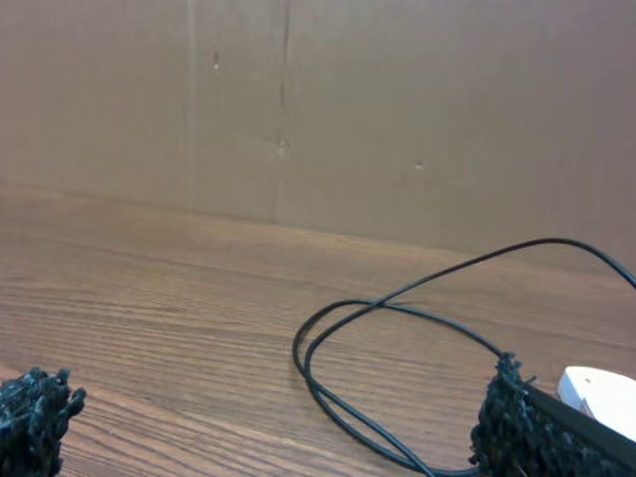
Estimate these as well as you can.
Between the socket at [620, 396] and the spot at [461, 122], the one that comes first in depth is the socket at [620, 396].
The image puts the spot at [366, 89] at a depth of 56.8 cm.
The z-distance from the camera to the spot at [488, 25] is 51.9 cm.
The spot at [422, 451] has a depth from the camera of 31.3 cm.
